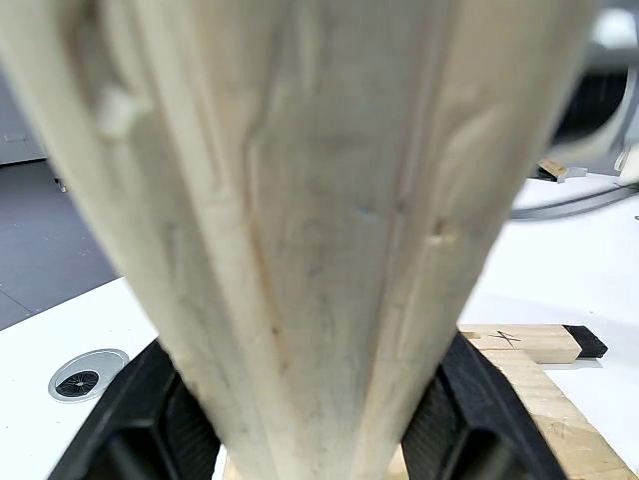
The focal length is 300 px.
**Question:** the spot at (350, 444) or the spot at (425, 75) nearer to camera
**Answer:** spot at (425, 75)

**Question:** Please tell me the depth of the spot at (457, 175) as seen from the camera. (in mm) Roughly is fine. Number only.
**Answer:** 36

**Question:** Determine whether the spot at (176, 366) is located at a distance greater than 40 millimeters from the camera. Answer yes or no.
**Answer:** yes

